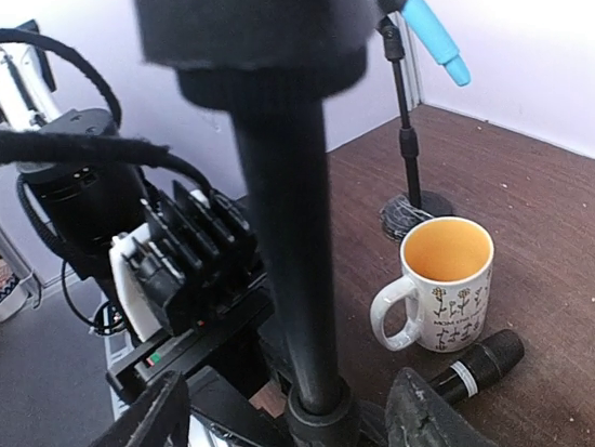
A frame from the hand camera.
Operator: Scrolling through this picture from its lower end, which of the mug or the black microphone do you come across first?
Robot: The black microphone
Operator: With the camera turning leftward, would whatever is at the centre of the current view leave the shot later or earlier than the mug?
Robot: Later
